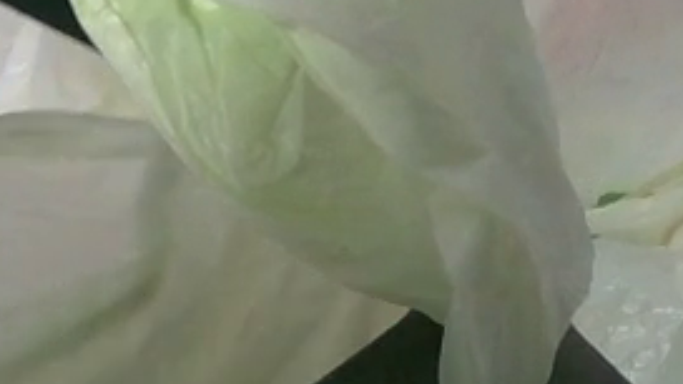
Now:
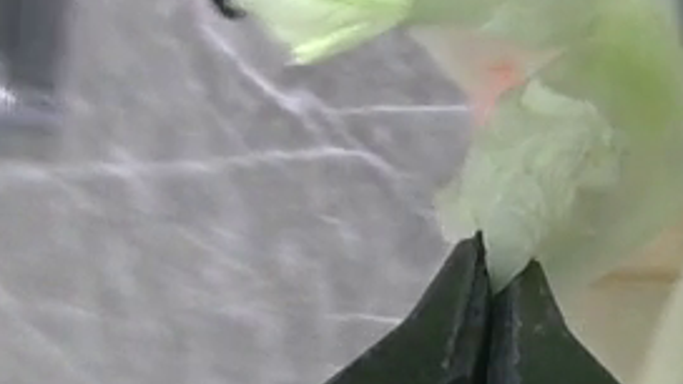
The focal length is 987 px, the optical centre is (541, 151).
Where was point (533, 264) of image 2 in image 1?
moved
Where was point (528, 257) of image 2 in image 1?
moved
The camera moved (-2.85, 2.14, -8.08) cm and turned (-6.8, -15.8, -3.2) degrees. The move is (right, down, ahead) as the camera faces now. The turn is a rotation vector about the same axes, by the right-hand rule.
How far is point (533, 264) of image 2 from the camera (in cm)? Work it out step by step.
In image 1: it moved, so can't triangulate
Depth by eye ~ 13.4 cm
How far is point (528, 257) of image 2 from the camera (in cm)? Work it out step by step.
In image 1: it moved, so can't triangulate
Depth by eye ~ 13.6 cm
